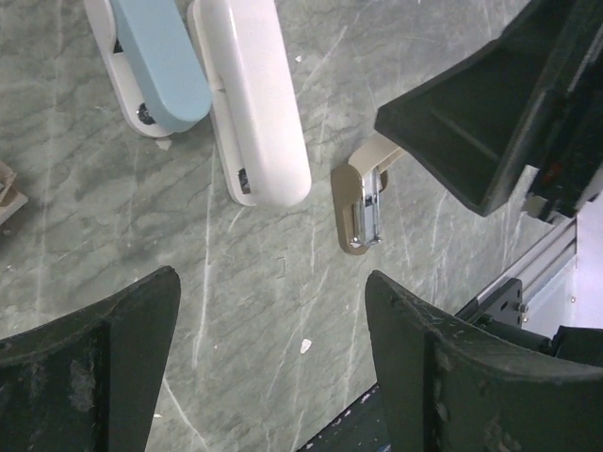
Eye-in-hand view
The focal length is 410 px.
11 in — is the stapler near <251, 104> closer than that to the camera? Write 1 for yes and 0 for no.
1
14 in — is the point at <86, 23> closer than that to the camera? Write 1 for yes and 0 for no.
1
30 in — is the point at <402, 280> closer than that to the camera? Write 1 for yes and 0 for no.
1
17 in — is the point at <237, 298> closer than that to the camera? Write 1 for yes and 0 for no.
1
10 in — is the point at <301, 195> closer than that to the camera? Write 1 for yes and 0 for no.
1
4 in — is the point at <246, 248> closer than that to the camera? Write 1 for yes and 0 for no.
0
